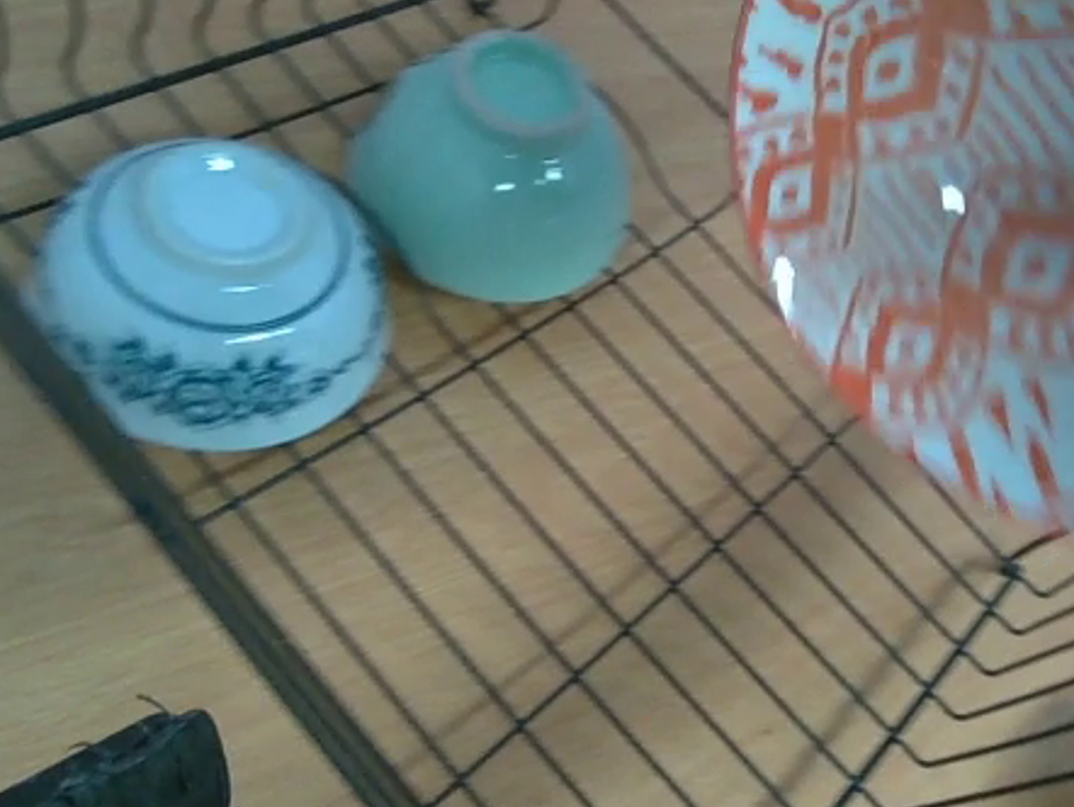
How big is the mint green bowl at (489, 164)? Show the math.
True span ≈ 10.6 cm
Opposite edges: (416, 65), (581, 285)
Apparent span = √((581 - 416)² + (285 - 65)²) = 275 px
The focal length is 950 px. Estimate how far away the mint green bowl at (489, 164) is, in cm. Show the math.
Distance = focal length · true span / apparent span = 950 · 10.6 / 275 = 36.6 cm
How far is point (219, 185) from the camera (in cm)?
30.2
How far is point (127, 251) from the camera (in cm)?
28.6
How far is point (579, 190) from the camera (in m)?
0.375
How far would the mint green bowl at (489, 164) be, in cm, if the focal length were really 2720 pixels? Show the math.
Distance = focal length · true span / apparent span = 2720 · 10.6 / 275 = 104.8 cm
